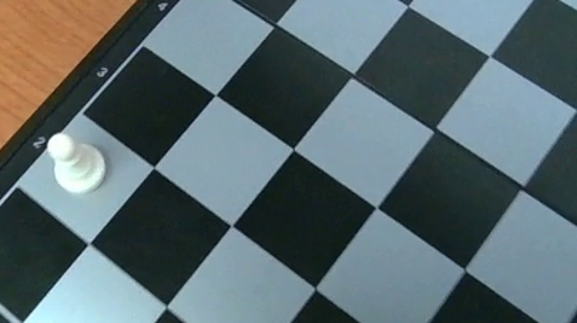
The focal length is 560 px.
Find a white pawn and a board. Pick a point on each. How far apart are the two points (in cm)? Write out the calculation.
White pawn: at (73, 164), depth: about 17.0 cm
Board: at (450, 106), depth: about 17.8 cm
Difference in the image plane: about 12.1 cm
Depth difference = 17.8 - 17.0 = 0.8 cm
Straight-line distance = sqrt(difference in the image plane^2 + depth difference^2) = sqrt(12.1^2 + 0.8^2) = 12.1 cm
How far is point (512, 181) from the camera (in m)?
0.17
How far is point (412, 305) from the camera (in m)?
0.16
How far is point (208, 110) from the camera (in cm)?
18.3
